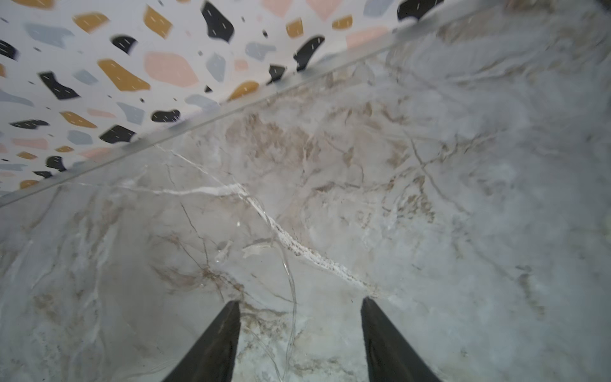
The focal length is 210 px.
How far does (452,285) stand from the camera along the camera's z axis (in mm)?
182

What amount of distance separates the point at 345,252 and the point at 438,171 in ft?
0.39

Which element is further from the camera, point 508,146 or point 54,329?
point 54,329

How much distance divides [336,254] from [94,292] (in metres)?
0.33

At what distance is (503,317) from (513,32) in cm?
26.5

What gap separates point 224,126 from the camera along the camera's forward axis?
1.011ft

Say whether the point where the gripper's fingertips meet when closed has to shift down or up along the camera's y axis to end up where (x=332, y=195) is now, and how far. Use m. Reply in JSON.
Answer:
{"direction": "up", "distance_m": 0.044}

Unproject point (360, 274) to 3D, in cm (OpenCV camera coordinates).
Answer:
(5.7, 7.5, 20.5)

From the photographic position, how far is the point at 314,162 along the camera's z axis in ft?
0.82

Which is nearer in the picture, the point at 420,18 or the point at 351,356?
the point at 351,356

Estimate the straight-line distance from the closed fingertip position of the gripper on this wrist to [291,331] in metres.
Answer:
0.14

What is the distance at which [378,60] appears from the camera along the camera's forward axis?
10.46 inches

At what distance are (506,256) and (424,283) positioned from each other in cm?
6.8

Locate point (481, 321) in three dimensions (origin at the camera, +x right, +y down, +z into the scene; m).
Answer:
(0.144, 0.097, 0.170)

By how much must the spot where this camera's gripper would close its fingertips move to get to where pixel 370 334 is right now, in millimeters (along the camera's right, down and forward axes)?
(27, 2, -11)

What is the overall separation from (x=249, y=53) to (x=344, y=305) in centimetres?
30.6

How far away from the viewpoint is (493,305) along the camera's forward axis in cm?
17.1

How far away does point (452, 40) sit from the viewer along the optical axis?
0.804 feet

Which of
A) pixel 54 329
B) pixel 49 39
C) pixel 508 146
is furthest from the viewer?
pixel 54 329

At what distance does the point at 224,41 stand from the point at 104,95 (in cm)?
19.1

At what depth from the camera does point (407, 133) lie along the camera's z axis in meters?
0.23

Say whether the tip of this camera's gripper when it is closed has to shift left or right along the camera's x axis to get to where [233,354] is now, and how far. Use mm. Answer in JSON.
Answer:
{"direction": "left", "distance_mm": 28}

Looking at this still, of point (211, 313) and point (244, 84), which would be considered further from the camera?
point (244, 84)

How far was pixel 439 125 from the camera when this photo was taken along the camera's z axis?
0.22 metres

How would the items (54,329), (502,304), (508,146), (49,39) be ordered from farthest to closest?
(54,329), (49,39), (508,146), (502,304)

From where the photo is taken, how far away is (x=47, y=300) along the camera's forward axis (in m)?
0.31

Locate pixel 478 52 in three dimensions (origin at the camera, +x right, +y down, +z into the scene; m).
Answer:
(0.193, -0.140, 0.232)
